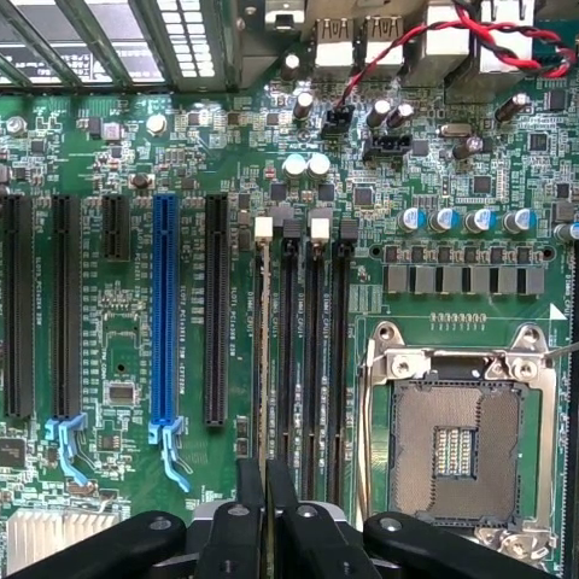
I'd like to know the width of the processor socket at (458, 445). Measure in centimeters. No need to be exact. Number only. 5
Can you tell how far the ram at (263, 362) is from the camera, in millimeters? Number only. 192
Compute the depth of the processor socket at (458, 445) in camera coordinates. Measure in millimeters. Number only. 190
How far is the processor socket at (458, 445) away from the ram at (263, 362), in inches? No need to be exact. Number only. 3
